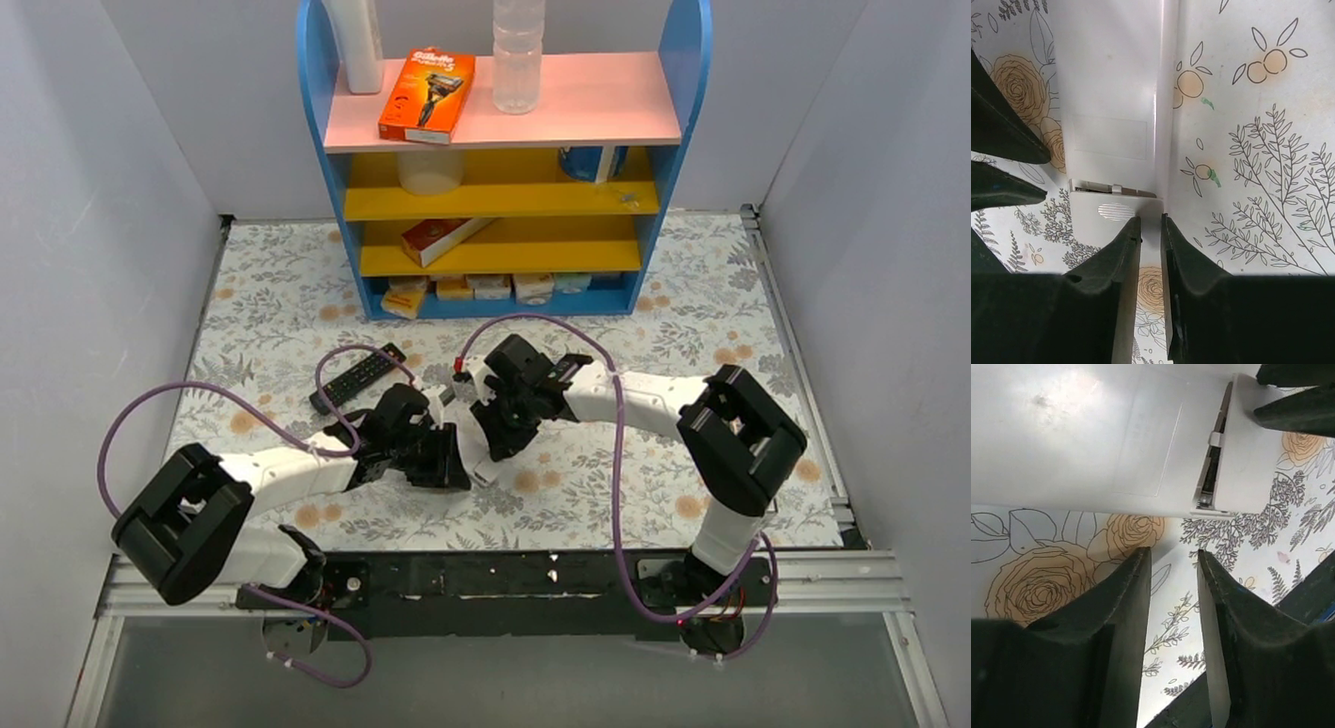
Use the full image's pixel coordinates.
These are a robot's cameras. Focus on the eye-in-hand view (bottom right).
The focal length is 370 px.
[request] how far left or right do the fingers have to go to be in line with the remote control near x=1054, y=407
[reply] left by 28 millimetres
